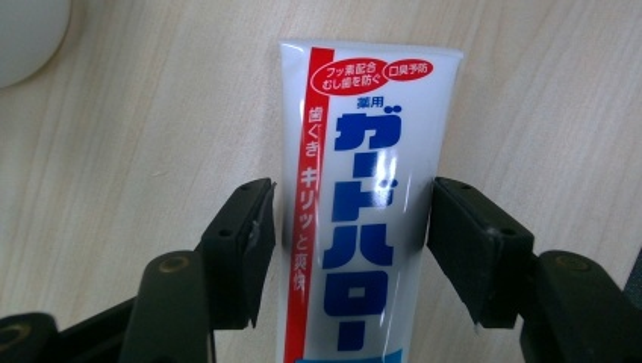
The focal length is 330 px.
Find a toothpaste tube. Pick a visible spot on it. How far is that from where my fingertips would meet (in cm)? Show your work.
Where the fingertips would meet: at (349, 203), depth ≈ 11.4 cm
Toothpaste tube: at (368, 91), depth ≈ 10.1 cm
Ahead = object depth - fingertip depth = 10.1 - 11.4 = -1.3 cm
Right of the fingertips ≈ 0.5 cm
Down from the fingertips ≈ -3.5 cm
Distance = √(ahead² + right² + down²) = √((-1.3)² + 0.5² + (-3.5)²) = 3.8 cm
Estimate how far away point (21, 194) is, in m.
0.13
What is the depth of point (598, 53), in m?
0.12
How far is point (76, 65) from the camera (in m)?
0.12
